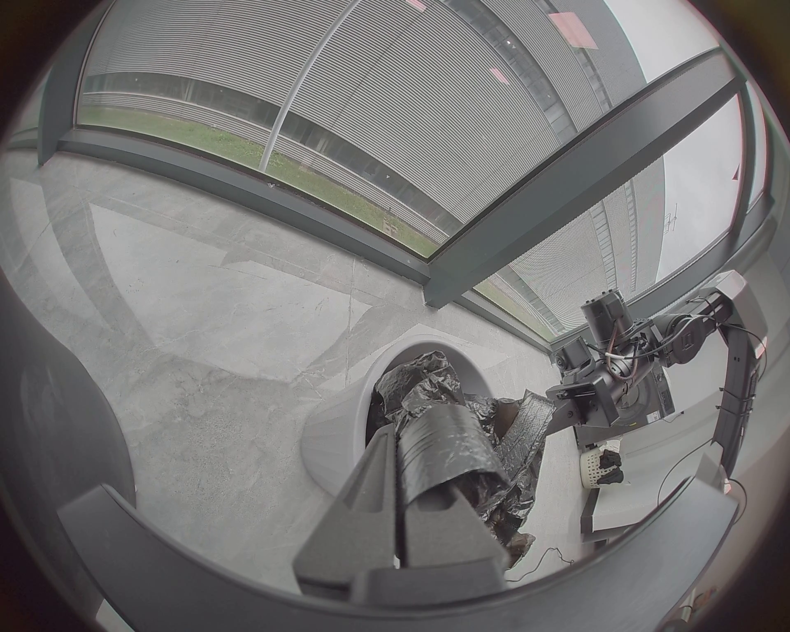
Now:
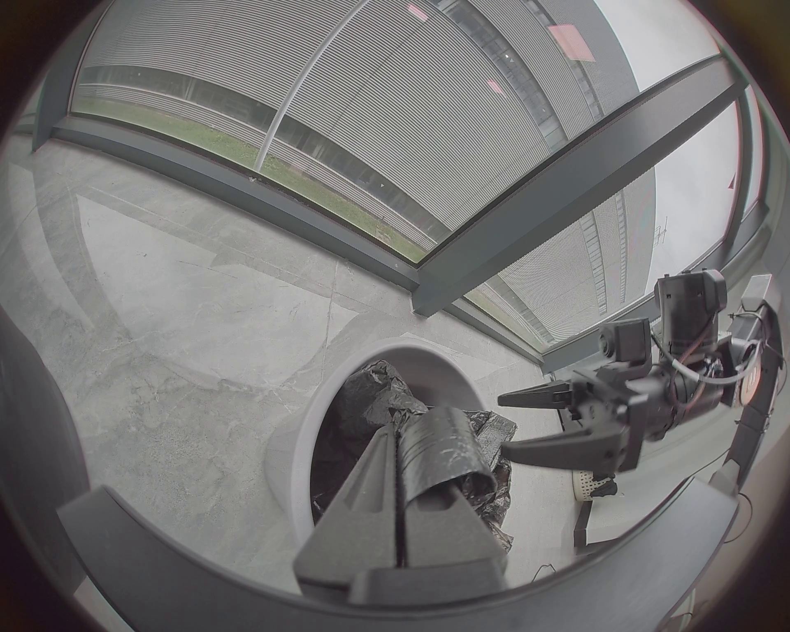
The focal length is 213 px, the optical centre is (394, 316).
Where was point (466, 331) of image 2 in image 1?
[475, 321]
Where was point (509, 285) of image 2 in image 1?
[519, 274]
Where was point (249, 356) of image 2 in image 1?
[282, 348]
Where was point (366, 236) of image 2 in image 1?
[380, 234]
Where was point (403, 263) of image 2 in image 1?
[415, 258]
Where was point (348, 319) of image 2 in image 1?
[366, 312]
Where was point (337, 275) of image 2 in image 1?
[355, 272]
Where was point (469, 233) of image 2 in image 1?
[476, 229]
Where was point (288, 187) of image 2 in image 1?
[305, 191]
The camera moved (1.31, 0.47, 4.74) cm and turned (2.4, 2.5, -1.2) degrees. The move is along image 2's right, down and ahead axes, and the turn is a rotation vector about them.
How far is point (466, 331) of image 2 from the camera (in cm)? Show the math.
In image 1: (475, 321)
Lens distortion: small
With the camera's turn undone = (475, 321) rotated by (-2.4, -2.5, 1.2) degrees = (464, 331)
Parallax in x = 464 - 466 = -2 px, too small to triangulate
Depth by eye ~ 84.6 cm
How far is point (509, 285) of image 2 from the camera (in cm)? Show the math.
In image 1: (519, 274)
Lens distortion: too large to triangulate
Depth by eye ~ 84.6 cm
